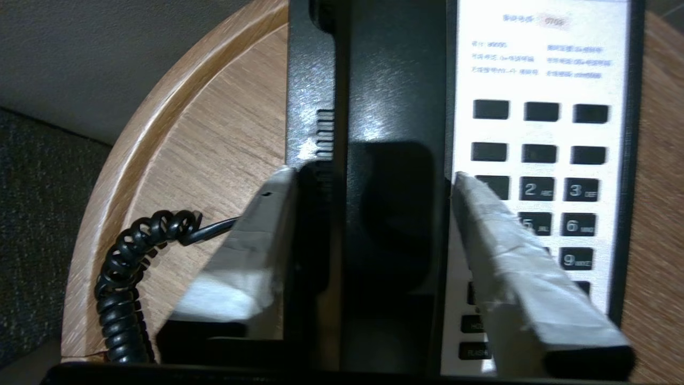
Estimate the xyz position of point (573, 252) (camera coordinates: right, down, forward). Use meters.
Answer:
(0.100, 0.024, 0.152)

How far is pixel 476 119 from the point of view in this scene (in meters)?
0.144

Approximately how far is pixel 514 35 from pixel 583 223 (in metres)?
0.086

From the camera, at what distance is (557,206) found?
0.150 metres

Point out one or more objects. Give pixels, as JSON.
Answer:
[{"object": "phone handset", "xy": [393, 133]}]

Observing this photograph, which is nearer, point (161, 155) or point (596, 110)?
point (596, 110)

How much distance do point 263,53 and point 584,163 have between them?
0.544ft

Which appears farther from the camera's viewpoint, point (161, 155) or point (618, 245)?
point (161, 155)

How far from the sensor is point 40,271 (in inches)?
14.20

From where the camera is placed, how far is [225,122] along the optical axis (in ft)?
0.621

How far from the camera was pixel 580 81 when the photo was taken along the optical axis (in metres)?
0.148

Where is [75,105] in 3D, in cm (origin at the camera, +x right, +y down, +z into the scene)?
(-31.2, -10.8, 40.1)

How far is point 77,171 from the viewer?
470 mm

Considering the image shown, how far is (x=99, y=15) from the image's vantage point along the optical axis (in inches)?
11.08

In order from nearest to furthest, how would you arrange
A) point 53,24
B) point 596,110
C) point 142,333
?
point 596,110
point 142,333
point 53,24

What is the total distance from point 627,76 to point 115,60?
0.410m

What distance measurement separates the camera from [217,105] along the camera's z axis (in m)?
0.189
